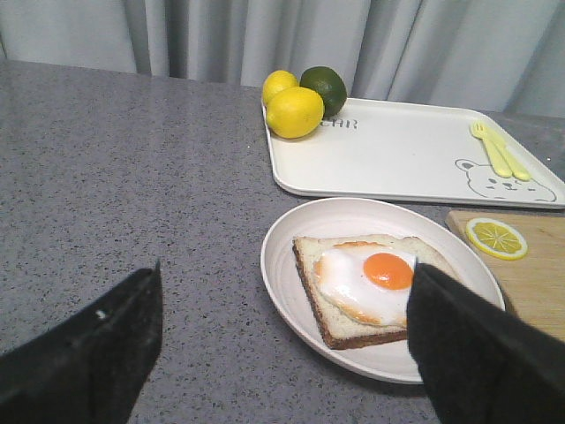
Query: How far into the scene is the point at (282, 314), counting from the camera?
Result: ~0.306 m
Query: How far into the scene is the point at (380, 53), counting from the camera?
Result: ~0.710 m
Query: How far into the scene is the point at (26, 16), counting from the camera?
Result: ~0.628 m
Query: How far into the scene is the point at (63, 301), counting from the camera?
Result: ~0.320 m
